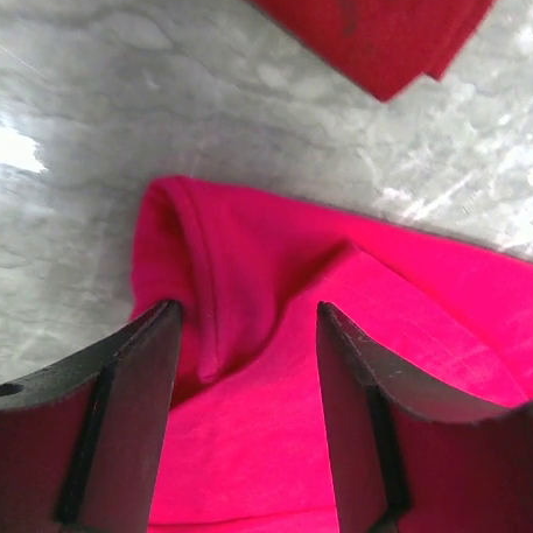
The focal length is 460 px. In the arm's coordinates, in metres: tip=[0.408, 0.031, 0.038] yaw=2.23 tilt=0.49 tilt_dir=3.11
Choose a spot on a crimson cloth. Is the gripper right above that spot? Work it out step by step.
Crimson cloth: at (388, 28)
Spot straight below the gripper: (239, 292)
Gap right in the image ~ 0.044 m
Gap up in the image ~ 0.083 m
Image right, in the arm's axes = (cos(yaw), sin(yaw)) = (cos(2.23), sin(2.23)) = (-0.612, 0.790)
Image up, in the arm's axes = (-sin(yaw), cos(yaw)) = (-0.790, -0.612)
Move = gap right * image right + gap up * image up = 0.044 * (-0.612, 0.790) + 0.083 * (-0.790, -0.612) = (-0.092, -0.016) m
New position = tip + move = (0.408, 0.031) + (-0.092, -0.016) = (0.316, 0.015) m
Distance to move = sqrt((-0.092)**2 + (-0.016)**2) = 0.093 m
Lined up (within 0.02 m)? 0.093 >= 0.02, so no
